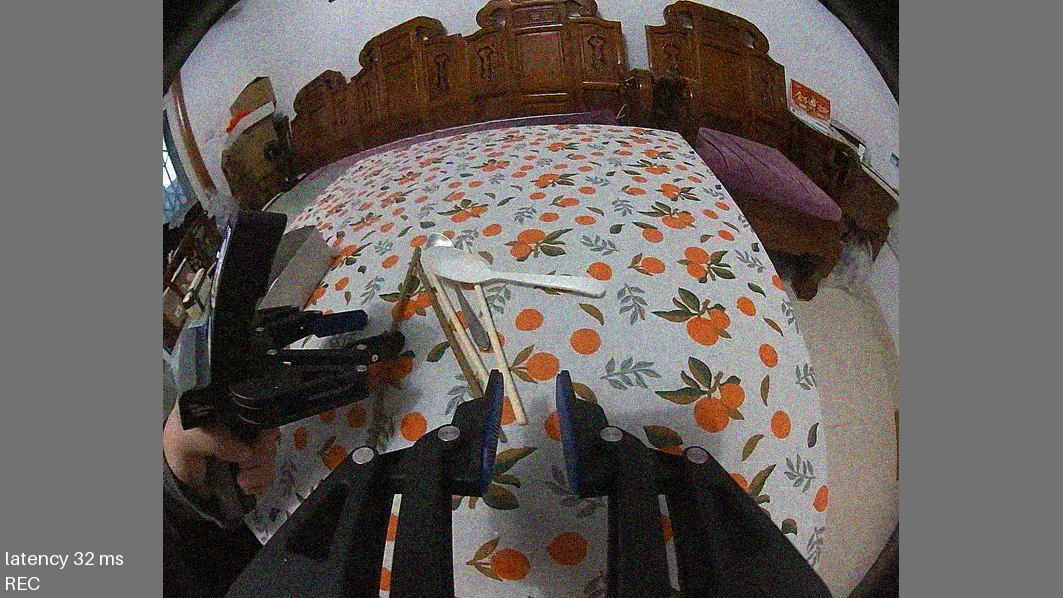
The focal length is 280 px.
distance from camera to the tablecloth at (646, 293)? 21.3 centimeters.
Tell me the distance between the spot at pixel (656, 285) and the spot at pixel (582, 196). 15.6 centimeters.
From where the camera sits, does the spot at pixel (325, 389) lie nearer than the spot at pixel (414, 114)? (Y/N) Y.
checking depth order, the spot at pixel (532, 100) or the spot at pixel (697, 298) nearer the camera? The spot at pixel (697, 298).
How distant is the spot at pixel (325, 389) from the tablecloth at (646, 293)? 22.9 centimeters.
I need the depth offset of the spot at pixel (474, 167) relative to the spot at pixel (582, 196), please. 10.2 centimeters.
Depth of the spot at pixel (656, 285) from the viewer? 21.8 centimeters.
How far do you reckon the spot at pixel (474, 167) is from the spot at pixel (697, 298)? 38.4 centimeters.
